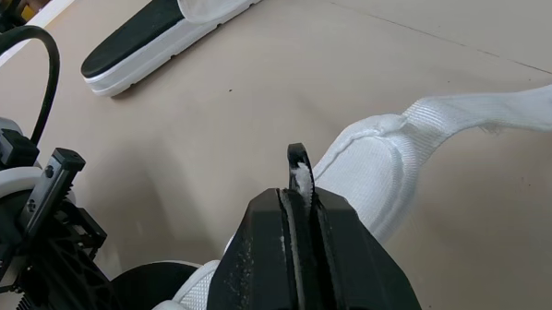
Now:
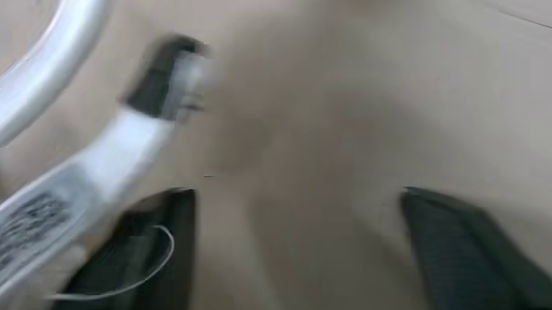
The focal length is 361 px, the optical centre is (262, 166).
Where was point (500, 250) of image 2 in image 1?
on the gripper
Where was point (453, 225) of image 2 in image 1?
on the gripper
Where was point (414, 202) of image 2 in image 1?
on the gripper
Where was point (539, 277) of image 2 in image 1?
on the gripper
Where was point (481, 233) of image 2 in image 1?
on the gripper
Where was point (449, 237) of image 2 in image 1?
on the gripper
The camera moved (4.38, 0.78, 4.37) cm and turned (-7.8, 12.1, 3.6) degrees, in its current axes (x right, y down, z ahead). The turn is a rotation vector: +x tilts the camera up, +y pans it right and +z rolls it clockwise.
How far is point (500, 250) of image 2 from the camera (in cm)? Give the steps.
Match in image 1: it moves with the camera, so can't triangulate
Depth ≈ 6.6 cm
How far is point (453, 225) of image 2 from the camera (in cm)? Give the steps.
Match in image 1: it moves with the camera, so can't triangulate
Depth ≈ 7.5 cm
